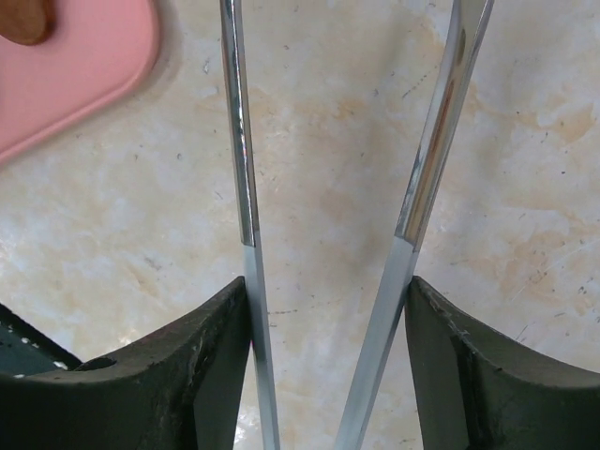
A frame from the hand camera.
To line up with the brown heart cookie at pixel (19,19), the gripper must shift left.
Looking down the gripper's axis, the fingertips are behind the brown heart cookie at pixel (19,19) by 10.9 centimeters.
